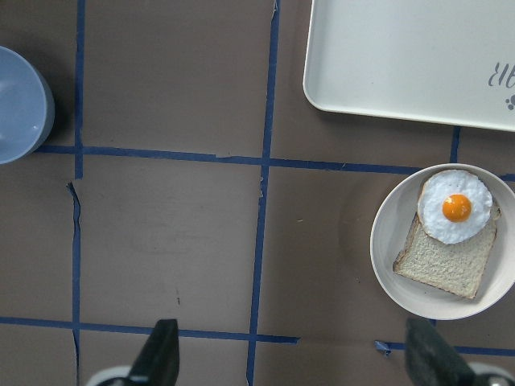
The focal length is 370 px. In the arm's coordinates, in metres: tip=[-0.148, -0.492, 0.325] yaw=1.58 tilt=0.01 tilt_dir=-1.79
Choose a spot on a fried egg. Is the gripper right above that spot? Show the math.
Fried egg: at (455, 201)
Spot straight below the gripper: (271, 212)
Offset right in the image ≈ 0.221 m
Offset up in the image ≈ 0.017 m
Image right, in the arm's axes = (cos(yaw), sin(yaw)) = (cos(1.58), sin(1.58)) = (-0.009, 1.000)
Image up, in the arm's axes = (-sin(yaw), cos(yaw)) = (-1.000, -0.009)
Move = offset right × image right + offset up × image up = 0.221 × (-0.009, 1.000) + 0.017 × (-1.000, -0.009) = (-0.019, 0.221) m
New position = tip + move = (-0.148, -0.492) + (-0.019, 0.221) = (-0.167, -0.271) m
Distance to move = √((-0.019)² + 0.221²) = 0.222 m
Lined up (within 0.02 m)? 0.222 ≥ 0.02, so no
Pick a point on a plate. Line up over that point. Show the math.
Plate: at (424, 301)
Spot straight below the gripper: (271, 212)
Offset right in the image ≈ 0.198 m
Offset up in the image ≈ -0.116 m
Image right, in the arm's axes = (cos(yaw), sin(yaw)) = (cos(1.58), sin(1.58)) = (-0.009, 1.000)
Image up, in the arm's axes = (-sin(yaw), cos(yaw)) = (-1.000, -0.009)
Move = offset right × image right + offset up × image up = 0.198 × (-0.009, 1.000) + (-0.116) × (-1.000, -0.009) = (0.114, 0.199) m
New position = tip + move = (-0.148, -0.492) + (0.114, 0.199) = (-0.034, -0.293) m
Distance to move = √(0.114² + 0.199²) = 0.229 m
Already lined up (within 0.02 m)? 0.229 ≥ 0.02, so no
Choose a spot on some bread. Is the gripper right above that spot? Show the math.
Bread: at (449, 267)
Spot straight below the gripper: (271, 212)
Offset right in the image ≈ 0.224 m
Offset up in the image ≈ -0.069 m
Image right, in the arm's axes = (cos(yaw), sin(yaw)) = (cos(1.58), sin(1.58)) = (-0.009, 1.000)
Image up, in the arm's axes = (-sin(yaw), cos(yaw)) = (-1.000, -0.009)
Move = offset right × image right + offset up × image up = 0.224 × (-0.009, 1.000) + (-0.069) × (-1.000, -0.009) = (0.067, 0.225) m
New position = tip + move = (-0.148, -0.492) + (0.067, 0.225) = (-0.081, -0.267) m
Distance to move = √(0.067² + 0.225²) = 0.235 m
Lined up (within 0.02 m)? 0.235 ≥ 0.02, so no
